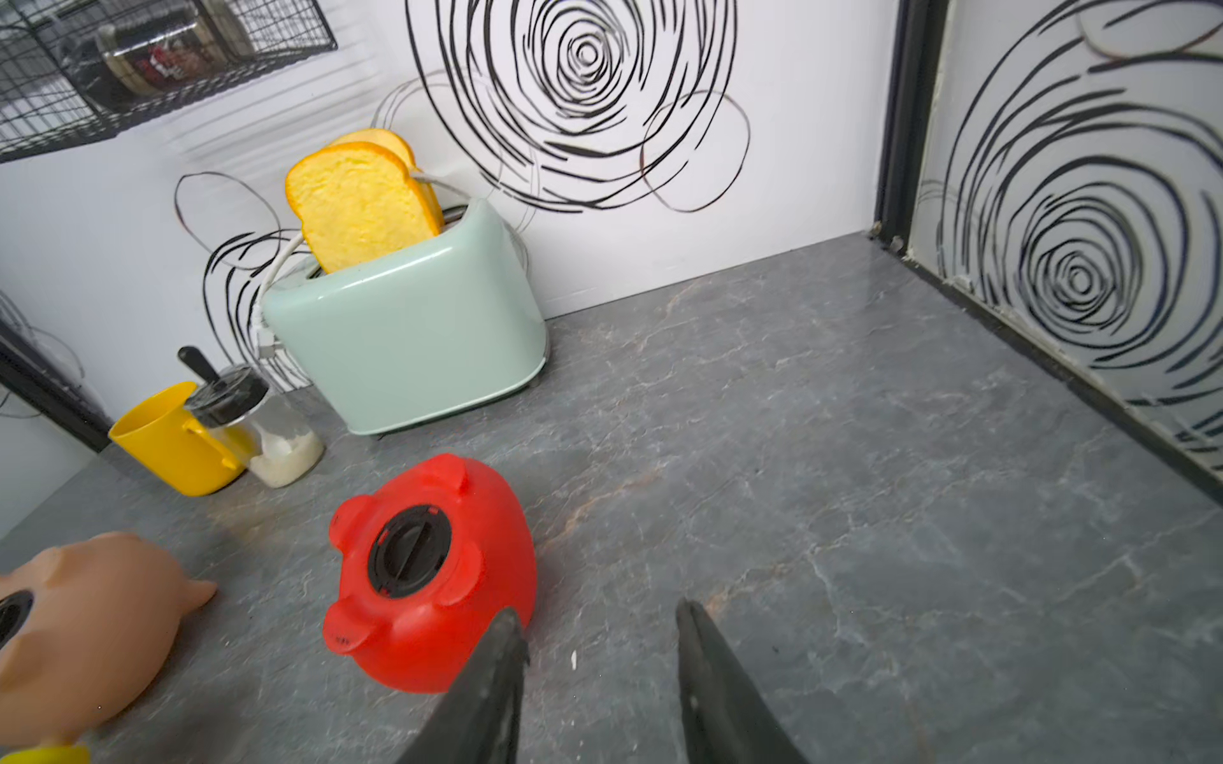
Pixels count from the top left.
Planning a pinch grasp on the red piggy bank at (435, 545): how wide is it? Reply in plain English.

Somewhere near 99 mm.

